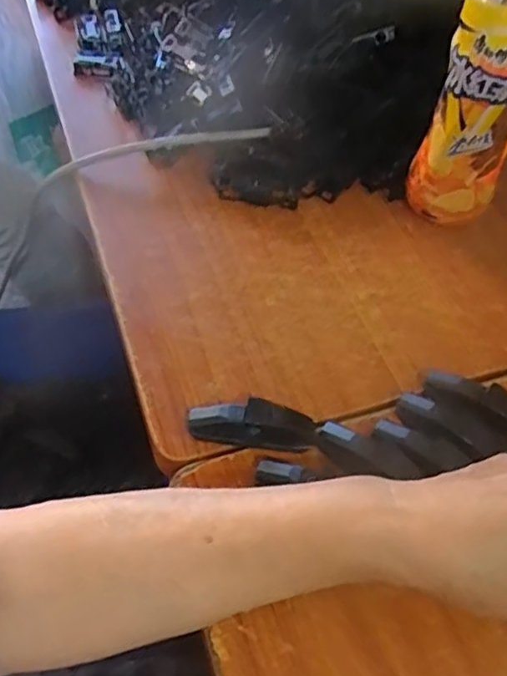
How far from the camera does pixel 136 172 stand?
0.522 meters

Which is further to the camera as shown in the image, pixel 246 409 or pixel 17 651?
pixel 246 409

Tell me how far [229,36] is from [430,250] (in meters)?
0.261

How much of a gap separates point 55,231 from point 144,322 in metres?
0.438

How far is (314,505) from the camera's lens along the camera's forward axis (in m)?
0.297

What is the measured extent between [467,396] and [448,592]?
142mm

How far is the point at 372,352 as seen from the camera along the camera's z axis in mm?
433

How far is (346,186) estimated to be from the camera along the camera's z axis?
529mm

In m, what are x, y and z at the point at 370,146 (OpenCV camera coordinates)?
(0.095, -0.156, 0.528)

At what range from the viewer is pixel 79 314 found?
83.8 cm

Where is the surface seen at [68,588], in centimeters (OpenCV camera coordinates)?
(-8.5, 11.5, 29.4)

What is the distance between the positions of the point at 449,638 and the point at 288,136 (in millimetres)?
377

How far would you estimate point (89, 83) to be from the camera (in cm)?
60.3

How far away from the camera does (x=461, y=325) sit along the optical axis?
45.2 cm

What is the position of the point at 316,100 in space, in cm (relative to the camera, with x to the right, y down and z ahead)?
(5.2, -19.6, 53.4)

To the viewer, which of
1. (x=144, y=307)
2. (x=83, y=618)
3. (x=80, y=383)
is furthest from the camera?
(x=80, y=383)

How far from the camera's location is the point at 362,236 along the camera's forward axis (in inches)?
19.76

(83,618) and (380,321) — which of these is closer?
(83,618)

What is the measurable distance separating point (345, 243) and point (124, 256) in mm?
167

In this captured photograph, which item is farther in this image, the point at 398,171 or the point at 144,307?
the point at 398,171

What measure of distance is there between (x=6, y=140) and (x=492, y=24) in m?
0.762

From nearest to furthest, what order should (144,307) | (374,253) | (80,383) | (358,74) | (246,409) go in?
(246,409)
(144,307)
(374,253)
(358,74)
(80,383)

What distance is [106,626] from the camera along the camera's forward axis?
0.980 ft
